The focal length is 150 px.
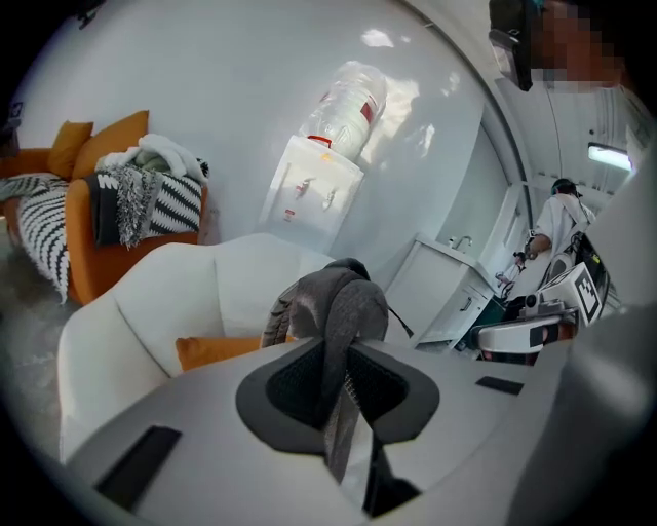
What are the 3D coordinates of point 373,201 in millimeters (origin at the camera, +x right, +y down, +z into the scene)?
(268, -381, 909)

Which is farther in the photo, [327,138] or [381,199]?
[381,199]

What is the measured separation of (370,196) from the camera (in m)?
0.890

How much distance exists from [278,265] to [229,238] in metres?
0.573

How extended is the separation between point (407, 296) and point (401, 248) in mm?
365

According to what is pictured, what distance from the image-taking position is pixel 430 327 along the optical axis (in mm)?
857

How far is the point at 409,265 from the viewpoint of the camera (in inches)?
44.00

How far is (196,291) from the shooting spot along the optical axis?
27.2 centimetres

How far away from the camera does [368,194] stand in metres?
0.882

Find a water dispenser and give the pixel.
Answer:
(319, 180)

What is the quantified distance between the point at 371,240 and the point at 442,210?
2.357 feet

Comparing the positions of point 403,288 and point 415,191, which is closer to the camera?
point 415,191

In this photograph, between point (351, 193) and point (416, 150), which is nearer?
point (351, 193)

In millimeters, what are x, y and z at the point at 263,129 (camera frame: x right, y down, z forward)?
(-332, -664, 596)

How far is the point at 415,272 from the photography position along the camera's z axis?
3.467 ft

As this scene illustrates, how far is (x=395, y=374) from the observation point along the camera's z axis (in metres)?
0.061

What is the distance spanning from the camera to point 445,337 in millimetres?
1049

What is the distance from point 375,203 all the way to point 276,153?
63.3 centimetres
